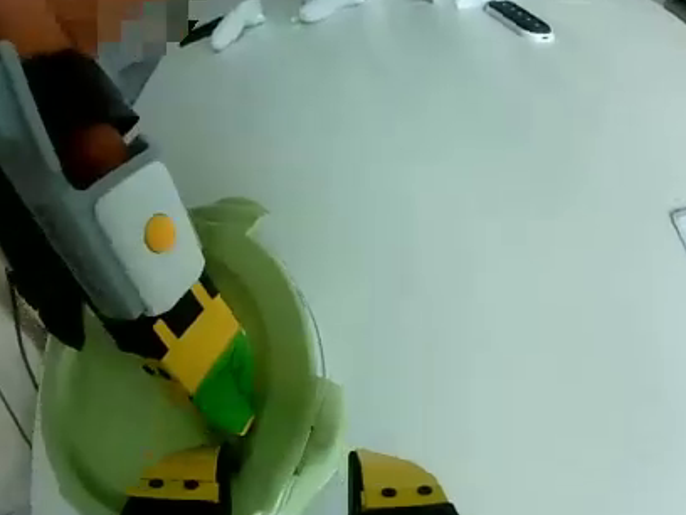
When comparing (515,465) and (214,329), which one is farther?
(515,465)

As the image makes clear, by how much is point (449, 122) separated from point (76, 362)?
32.2cm

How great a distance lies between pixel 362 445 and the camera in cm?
17.0

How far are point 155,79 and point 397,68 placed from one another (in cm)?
43.9

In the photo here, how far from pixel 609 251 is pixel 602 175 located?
0.072 m

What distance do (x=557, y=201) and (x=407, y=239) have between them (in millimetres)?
117

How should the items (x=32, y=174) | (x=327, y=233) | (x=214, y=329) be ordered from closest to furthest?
(x=32, y=174), (x=214, y=329), (x=327, y=233)

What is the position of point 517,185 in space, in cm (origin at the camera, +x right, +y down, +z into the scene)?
(12.7, -5.3, 23.5)

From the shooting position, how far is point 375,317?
20.8cm

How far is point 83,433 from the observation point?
125 mm

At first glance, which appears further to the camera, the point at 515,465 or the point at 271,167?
the point at 271,167

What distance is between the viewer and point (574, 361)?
6.55 inches

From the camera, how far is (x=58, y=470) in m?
0.111

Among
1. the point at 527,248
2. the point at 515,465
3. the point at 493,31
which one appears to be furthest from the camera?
the point at 493,31

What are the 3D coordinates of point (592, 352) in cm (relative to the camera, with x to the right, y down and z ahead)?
(14.7, 5.1, 16.5)

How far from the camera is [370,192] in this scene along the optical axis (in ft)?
0.847

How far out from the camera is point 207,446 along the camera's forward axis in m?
0.093

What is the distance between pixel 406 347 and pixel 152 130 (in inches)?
16.35

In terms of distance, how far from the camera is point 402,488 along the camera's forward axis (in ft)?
0.253

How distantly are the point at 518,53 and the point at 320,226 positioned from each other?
0.322m

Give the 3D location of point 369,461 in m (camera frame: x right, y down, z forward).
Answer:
(0.009, 0.058, 0.090)

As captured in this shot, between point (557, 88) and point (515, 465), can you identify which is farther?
point (557, 88)

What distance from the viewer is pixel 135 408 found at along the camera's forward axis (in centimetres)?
12.9
